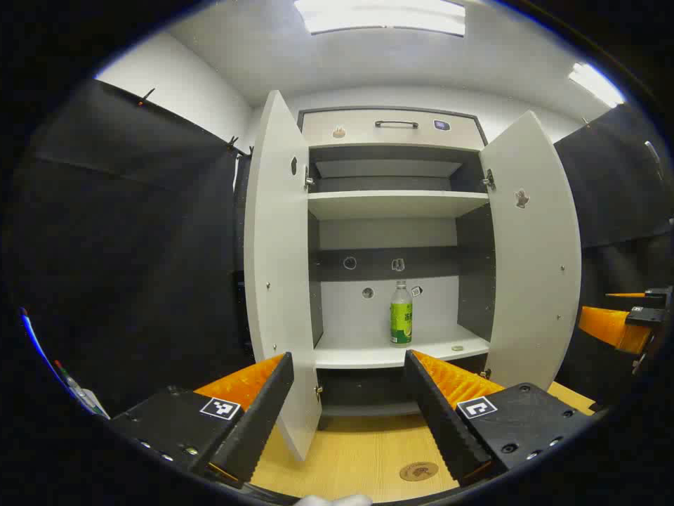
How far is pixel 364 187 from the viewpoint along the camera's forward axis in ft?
2.62

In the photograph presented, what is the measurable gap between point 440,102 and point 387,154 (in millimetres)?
1733

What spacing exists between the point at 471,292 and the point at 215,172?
1.30 m

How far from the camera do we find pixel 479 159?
50.0 cm

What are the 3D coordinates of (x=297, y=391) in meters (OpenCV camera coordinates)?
(-0.079, 0.284, 0.339)

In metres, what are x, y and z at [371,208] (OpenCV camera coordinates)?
(0.097, -0.146, 0.639)

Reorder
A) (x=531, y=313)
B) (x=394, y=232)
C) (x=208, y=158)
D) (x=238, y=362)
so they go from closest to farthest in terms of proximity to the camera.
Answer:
(x=531, y=313), (x=394, y=232), (x=208, y=158), (x=238, y=362)

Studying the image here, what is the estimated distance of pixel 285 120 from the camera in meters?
0.33

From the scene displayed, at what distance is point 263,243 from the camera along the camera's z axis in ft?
0.88

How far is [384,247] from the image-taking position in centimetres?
77.6

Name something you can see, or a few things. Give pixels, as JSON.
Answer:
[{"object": "wooden table", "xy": [350, 457]}]

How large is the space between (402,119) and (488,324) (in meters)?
0.71

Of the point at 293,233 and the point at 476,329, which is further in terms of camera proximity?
the point at 476,329

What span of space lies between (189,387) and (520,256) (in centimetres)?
135.5

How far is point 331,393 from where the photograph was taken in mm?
628

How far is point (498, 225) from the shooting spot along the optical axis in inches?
18.22

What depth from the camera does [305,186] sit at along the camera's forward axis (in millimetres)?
503

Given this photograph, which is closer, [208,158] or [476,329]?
[476,329]
